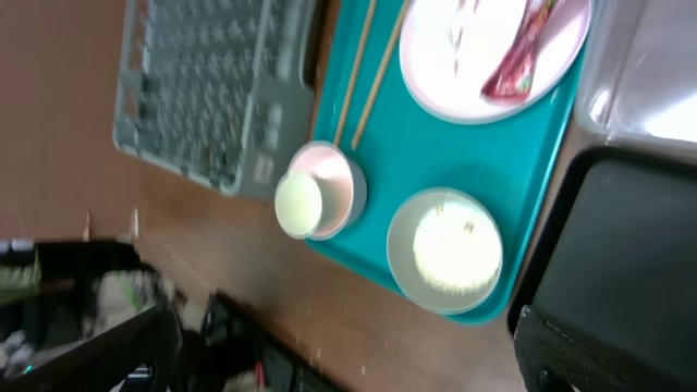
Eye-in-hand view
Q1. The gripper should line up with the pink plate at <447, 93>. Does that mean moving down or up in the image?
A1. up

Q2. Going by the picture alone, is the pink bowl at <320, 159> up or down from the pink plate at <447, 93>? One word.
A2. down

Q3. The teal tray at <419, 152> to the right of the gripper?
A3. yep

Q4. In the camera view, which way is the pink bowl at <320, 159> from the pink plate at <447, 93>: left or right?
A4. left

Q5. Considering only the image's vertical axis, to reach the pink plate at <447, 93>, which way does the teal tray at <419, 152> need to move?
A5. up

